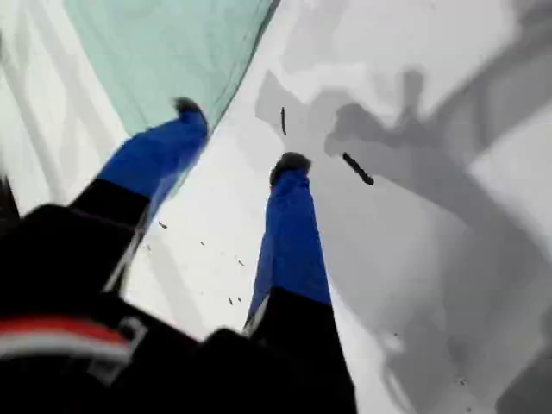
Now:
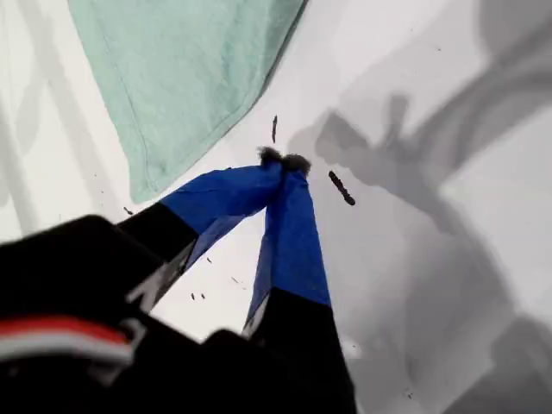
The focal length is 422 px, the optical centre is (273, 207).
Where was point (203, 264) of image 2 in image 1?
[235, 269]
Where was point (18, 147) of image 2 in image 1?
[64, 182]
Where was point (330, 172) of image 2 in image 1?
[344, 153]
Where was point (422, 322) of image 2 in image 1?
[461, 300]
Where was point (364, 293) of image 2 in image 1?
[396, 277]
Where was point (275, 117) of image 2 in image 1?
[282, 109]
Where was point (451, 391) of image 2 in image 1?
[503, 373]
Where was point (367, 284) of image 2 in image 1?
[398, 266]
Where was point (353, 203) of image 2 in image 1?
[371, 182]
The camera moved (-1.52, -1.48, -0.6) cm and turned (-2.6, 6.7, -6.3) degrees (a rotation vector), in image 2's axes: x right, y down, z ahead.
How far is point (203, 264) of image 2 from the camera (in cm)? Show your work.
Match in image 1: (235, 269)
Lens distortion: small
Corrected for the turn = (235, 269) rotated by (2.6, -6.7, 6.3) degrees = (179, 243)
Shift in x = 179 - 203 = -24 px
Pixels from centre = 179 - 273 = -94 px
Depth = (focal length × move right - pixels from centre × move ahead) / shift = (422 × (-1.52) - (-94) × (-0.6)) / (-24) = (-641.44 - 56.4) / (-24) = -697.84 / (-24) = 29.1 cm
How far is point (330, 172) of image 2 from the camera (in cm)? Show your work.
Match in image 1: (344, 153)
Lens distortion: small
Corrected for the turn = (344, 153) rotated by (2.6, -6.7, 6.3) degrees = (301, 140)
Shift in y = 140 - 172 = -32 px
Pixels from centre = 140 - 207 = -67 px
Depth = (focal length × move down - pixels from centre × move ahead) / shift = (422 × (-1.48) - (-67) × (-0.6)) / (-32) = (-624.56 - 40.2) / (-32) = -664.76 / (-32) = 20.8 cm
